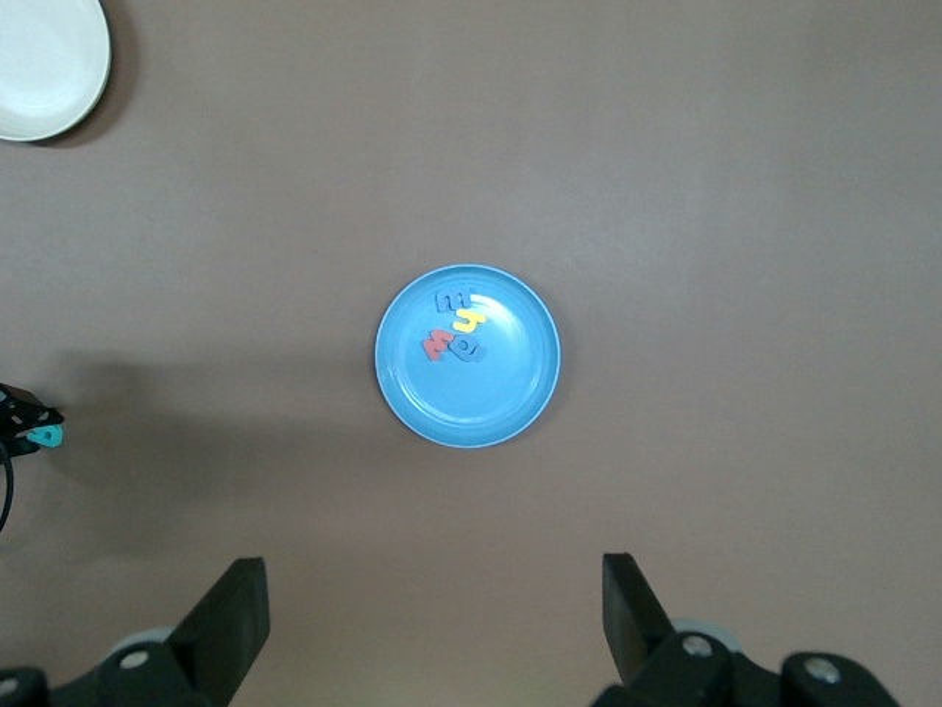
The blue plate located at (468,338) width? 19.7 cm
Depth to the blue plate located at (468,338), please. 62.3 cm
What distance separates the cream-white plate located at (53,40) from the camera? 59.4 cm
